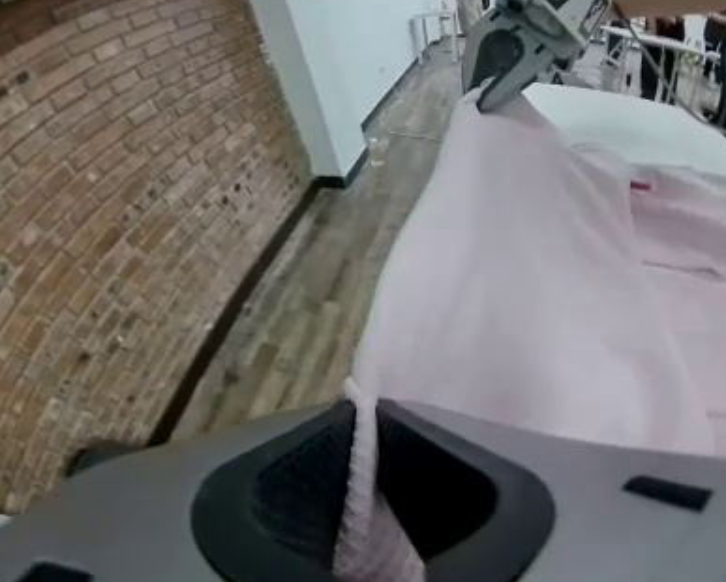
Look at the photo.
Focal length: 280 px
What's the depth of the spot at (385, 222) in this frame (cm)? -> ~150.7 centimeters
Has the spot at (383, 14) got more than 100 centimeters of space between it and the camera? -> yes
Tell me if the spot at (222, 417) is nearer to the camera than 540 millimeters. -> no
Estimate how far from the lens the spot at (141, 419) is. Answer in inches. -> ~34.5 inches
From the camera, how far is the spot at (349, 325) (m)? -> ~1.188 meters
